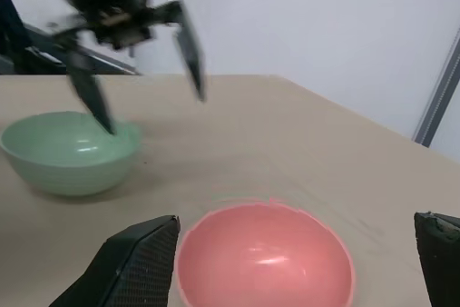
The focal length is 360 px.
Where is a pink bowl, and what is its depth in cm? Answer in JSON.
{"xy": [266, 273], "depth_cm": 31.6}
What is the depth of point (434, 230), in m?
0.088
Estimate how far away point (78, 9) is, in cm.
26.3
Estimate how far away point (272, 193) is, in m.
0.445
